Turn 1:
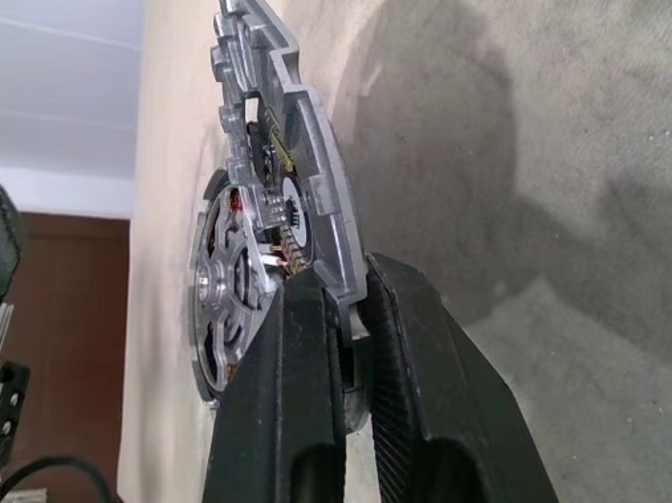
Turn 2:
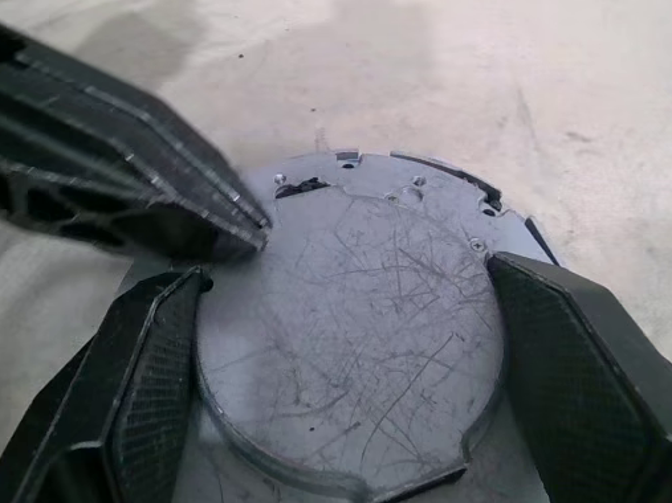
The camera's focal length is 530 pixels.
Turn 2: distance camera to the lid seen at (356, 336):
9.3 cm
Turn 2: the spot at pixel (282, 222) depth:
10.6 cm
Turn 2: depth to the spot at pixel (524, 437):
8.8 cm
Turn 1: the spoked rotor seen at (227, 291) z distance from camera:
17.6 cm
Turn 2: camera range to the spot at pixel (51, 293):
12.6 cm
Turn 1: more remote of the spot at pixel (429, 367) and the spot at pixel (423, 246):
the spot at pixel (423, 246)
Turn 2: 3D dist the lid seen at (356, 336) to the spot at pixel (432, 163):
5.1 cm
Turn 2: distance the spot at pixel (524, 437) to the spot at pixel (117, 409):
6.4 cm
